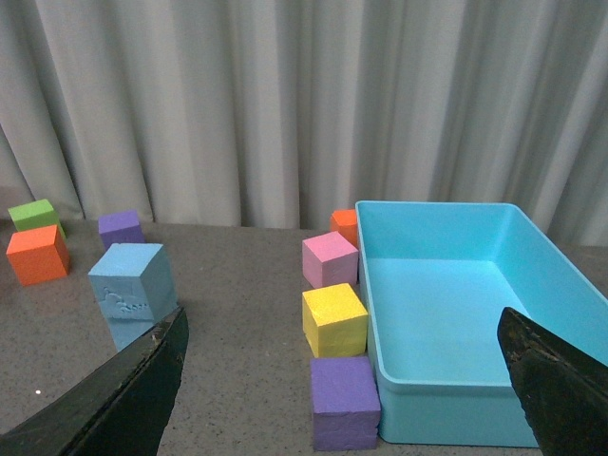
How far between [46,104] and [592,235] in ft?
3.248

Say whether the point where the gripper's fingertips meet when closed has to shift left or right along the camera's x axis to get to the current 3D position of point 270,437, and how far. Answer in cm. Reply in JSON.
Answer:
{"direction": "left", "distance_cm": 4.1}

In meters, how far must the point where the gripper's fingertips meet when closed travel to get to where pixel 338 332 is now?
0.329

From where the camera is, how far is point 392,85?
0.637 meters

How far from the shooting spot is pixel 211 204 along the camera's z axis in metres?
0.697

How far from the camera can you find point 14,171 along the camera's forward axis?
0.691 m

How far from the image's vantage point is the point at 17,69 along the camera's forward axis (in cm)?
58.9

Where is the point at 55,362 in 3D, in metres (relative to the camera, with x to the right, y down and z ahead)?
(-0.292, 0.152, 0.439)

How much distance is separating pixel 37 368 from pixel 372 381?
0.382 metres

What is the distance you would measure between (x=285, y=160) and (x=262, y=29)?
0.200 metres

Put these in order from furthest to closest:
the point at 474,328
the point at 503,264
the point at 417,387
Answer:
the point at 503,264 > the point at 474,328 > the point at 417,387

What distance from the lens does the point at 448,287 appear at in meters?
0.552

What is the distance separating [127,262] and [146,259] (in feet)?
0.063

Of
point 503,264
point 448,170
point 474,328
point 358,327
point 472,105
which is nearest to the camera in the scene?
point 358,327

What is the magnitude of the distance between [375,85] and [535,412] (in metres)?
0.613

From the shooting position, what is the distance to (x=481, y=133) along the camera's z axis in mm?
645

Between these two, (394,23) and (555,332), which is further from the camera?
(394,23)

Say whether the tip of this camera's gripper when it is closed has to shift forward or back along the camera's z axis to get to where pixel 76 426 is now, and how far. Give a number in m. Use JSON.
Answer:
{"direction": "back", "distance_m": 0.040}

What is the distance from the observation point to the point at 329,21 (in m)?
0.570

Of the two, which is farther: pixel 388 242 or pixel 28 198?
pixel 28 198

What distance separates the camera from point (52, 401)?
1.298ft

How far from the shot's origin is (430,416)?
323 mm

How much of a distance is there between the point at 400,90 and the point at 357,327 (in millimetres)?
419

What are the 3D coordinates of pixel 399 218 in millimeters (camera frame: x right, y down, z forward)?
(147, -23, 589)

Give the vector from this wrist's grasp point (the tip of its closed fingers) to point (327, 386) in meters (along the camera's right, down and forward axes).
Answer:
(0.013, 0.117, 0.242)

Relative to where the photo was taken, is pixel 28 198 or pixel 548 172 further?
pixel 28 198

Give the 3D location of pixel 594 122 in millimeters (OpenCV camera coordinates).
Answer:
(463, -177, 599)
